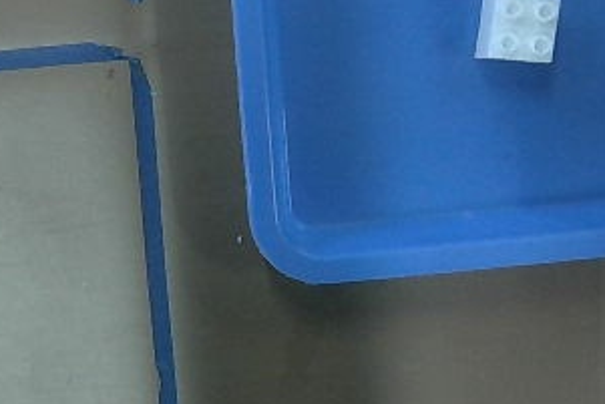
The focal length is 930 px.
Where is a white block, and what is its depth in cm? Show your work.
Location: (517, 21)
Edge pixels: (481, 23), (556, 30)
Size in pixels = √((556 − 481)² + (30 − 23)²) = 75 px
True size ≈ 3.7 cm
Distance = focal length × true size / size in pixels = 930 × 3.7 / 75 = 45.9 cm
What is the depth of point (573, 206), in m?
0.490
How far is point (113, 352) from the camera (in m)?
0.502
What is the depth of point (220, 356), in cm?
50.3
